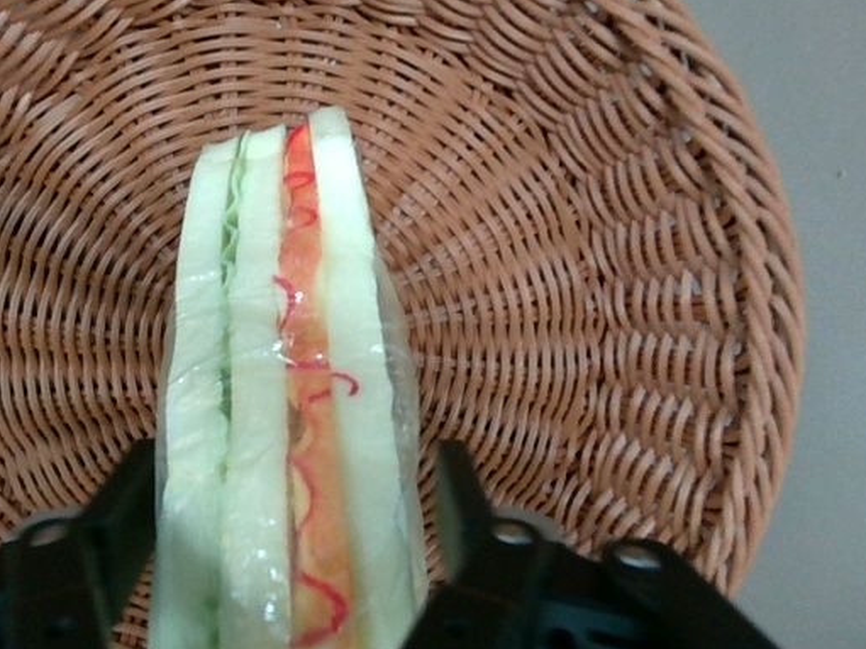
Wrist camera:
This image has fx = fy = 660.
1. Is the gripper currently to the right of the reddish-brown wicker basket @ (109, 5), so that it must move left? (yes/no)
Yes.
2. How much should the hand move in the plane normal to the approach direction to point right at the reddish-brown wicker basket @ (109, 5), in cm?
Left: 6 centimetres; up: 12 centimetres.
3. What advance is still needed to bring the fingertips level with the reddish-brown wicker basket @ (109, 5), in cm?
5 centimetres.
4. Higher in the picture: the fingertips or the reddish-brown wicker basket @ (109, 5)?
The reddish-brown wicker basket @ (109, 5).
